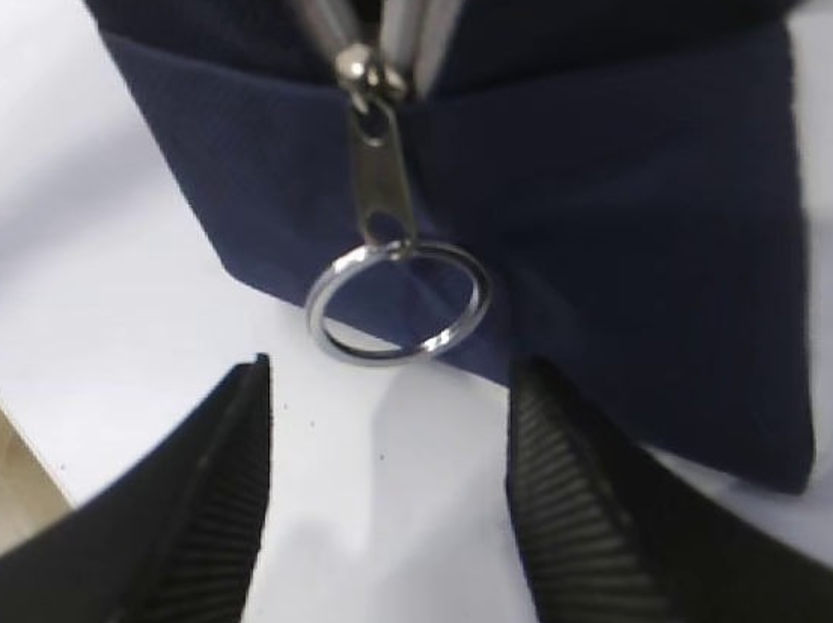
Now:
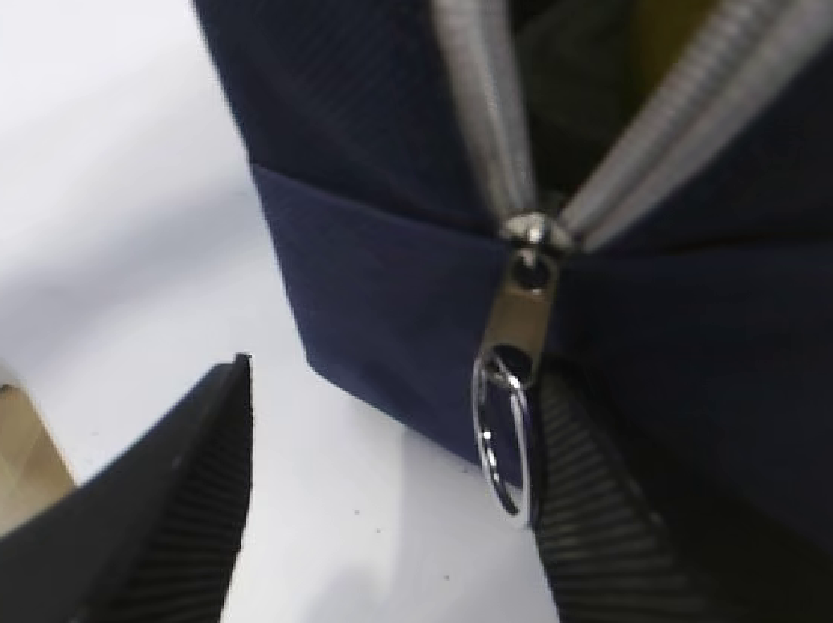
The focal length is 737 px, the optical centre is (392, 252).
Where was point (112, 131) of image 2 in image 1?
[15, 79]
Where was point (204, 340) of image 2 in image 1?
[124, 268]
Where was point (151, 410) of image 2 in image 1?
[77, 339]
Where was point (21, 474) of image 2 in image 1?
[3, 462]
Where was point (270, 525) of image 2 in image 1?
hidden
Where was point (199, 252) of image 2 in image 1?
[113, 184]
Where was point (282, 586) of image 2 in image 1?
hidden
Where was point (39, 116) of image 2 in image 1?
out of view
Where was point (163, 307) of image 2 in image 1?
[81, 242]
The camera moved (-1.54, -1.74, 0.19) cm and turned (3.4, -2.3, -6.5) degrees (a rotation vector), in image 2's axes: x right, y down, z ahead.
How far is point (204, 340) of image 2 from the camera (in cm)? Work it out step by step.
Match in image 1: (124, 268)
Lens distortion: small
Without the rotation = (124, 268) rotated by (-3.4, 2.3, 6.5) degrees = (154, 283)
Shift in y = 283 - 340 = -57 px
Pixels from centre = 283 - 252 = 31 px
Depth = (focal length * move down - pixels from centre * move ahead) / shift = (737 * (-1.74) - 31 * 0.19) / (-57) = (-1282.38 - 5.89) / (-57) = -1288.27 / (-57) = 22.6 cm
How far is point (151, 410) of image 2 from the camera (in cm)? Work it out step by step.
Match in image 1: (77, 339)
Lens distortion: small
Without the rotation = (77, 339) rotated by (-3.4, 2.3, 6.5) degrees = (99, 347)
Shift in y = 347 - 410 = -63 px
Pixels from centre = 347 - 252 = 95 px
Depth = (focal length * move down - pixels from centre * move ahead) / shift = (737 * (-1.74) - 95 * 0.19) / (-63) = (-1282.38 - 18.05) / (-63) = -1300.43 / (-63) = 20.6 cm
